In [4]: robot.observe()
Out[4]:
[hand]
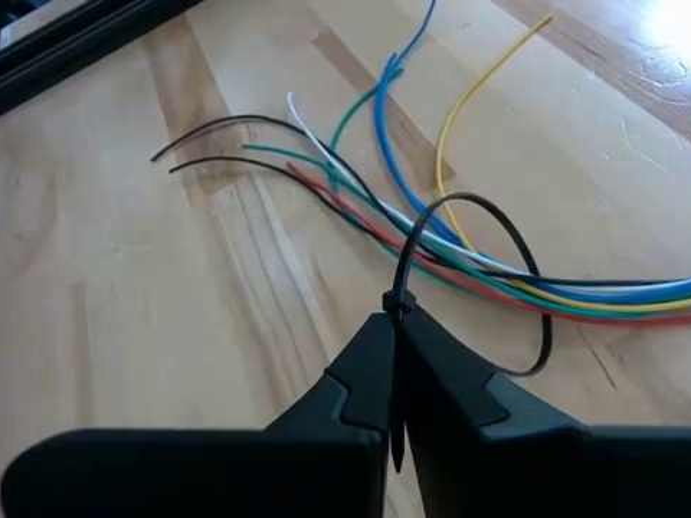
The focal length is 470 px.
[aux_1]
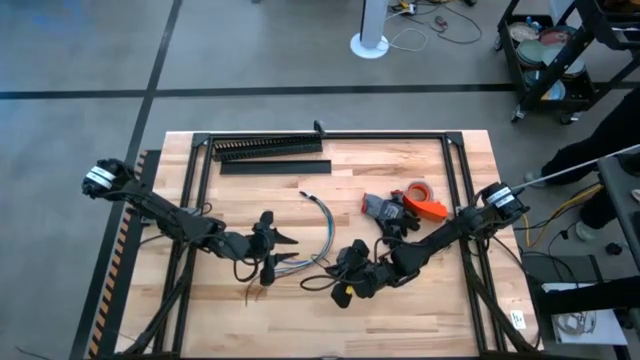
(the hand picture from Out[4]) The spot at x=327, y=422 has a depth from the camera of 6 cm.
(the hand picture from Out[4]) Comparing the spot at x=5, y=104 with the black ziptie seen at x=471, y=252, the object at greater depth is the spot at x=5, y=104.
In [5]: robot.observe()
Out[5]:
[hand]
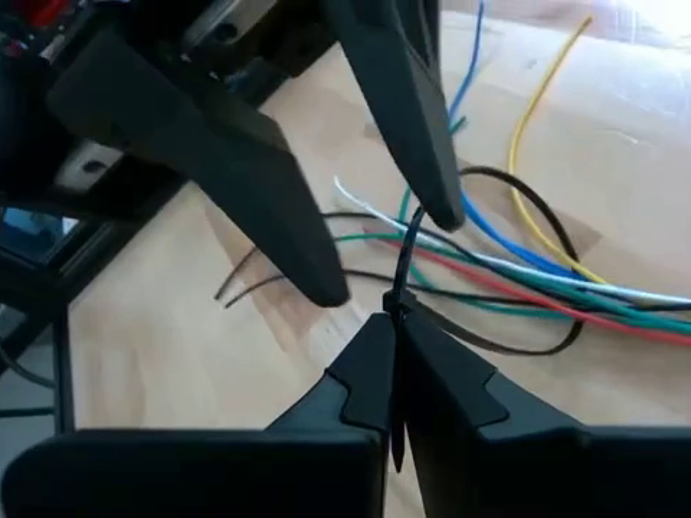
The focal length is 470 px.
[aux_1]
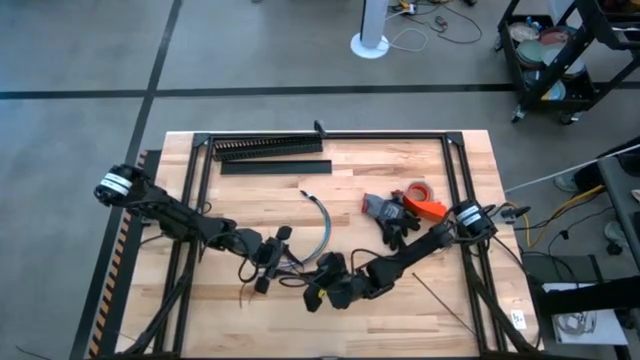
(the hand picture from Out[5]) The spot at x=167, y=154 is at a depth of 10 cm.
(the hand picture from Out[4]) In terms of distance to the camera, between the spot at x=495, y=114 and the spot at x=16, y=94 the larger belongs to the spot at x=16, y=94.
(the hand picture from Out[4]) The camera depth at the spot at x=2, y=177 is 37 cm.
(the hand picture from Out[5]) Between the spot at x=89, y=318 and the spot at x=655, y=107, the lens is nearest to the spot at x=655, y=107.
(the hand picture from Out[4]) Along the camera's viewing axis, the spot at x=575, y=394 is 17 cm out.
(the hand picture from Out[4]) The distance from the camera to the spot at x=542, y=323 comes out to 19 cm.
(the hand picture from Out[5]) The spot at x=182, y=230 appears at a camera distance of 37 cm.
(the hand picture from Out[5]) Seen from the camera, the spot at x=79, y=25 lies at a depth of 11 cm.
